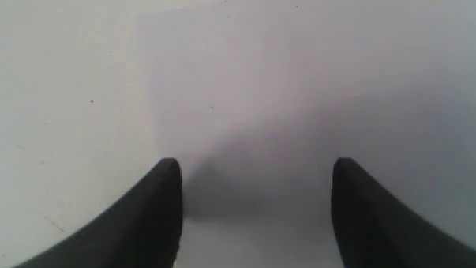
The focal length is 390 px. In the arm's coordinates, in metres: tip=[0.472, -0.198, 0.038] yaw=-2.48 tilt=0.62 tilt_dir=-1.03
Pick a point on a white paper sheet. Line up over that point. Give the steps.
White paper sheet: at (316, 92)
Where the gripper would land: (253, 186)
Error right in the picture ≈ 0.022 m
Error up in the picture ≈ 0.032 m
Picture right, in the arm's axes = (cos(yaw), sin(yaw)) = (cos(-2.48), sin(-2.48)) = (-0.789, -0.614)
Picture up, in the arm's axes = (-sin(yaw), cos(yaw)) = (0.614, -0.789)
Move = error right × picture right + error up × picture up = 0.022 × (-0.789, -0.614) + 0.032 × (0.614, -0.789) = (0.002, -0.039) m
Goal = tip + move = (0.472, -0.198) + (0.002, -0.039) = (0.474, -0.237) m
Length of the move = √(0.002² + (-0.039)²) = 0.039 m
Lined up before moving (within 0.02 m)? 0.039 ≥ 0.02, so no
